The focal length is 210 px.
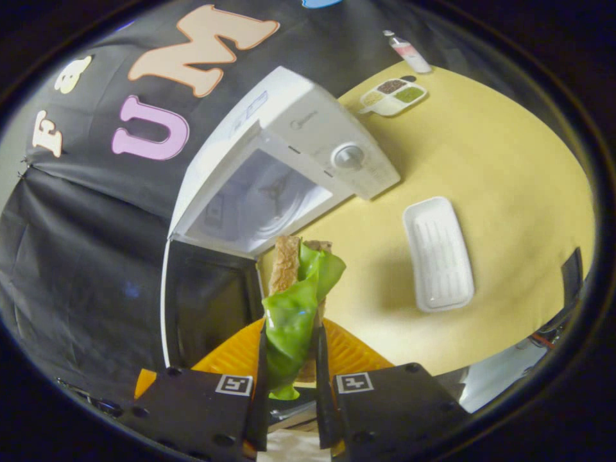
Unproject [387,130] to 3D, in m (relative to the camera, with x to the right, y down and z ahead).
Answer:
(0.176, -0.243, 0.368)

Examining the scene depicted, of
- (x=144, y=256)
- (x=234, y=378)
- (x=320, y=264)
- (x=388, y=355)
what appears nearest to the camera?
(x=234, y=378)

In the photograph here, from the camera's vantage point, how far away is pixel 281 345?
9.5 cm

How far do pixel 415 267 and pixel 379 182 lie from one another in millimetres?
157

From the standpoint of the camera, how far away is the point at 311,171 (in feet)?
1.015

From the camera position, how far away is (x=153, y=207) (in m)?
0.757

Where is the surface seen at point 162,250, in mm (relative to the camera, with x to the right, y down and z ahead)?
(-712, 106, 824)

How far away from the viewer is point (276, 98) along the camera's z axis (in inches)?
7.24

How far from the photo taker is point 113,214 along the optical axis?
2.141 ft

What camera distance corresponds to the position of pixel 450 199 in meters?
0.262

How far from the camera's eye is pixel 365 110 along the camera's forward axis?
415 millimetres

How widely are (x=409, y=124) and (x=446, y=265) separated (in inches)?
12.44

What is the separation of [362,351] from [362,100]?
1.911ft

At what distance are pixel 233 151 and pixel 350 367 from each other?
277mm

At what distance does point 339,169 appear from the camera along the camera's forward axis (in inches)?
10.53

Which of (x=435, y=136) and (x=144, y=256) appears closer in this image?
(x=435, y=136)

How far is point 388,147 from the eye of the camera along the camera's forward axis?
1.185ft

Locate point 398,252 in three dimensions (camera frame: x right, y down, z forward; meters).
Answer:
(0.145, 0.038, 0.304)

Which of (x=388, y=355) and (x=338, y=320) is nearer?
(x=388, y=355)

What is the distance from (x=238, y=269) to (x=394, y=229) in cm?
35.1

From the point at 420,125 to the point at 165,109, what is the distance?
2.187ft

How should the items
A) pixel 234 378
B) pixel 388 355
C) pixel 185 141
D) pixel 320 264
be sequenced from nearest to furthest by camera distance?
pixel 234 378
pixel 320 264
pixel 388 355
pixel 185 141

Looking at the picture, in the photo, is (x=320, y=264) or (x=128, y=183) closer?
(x=320, y=264)
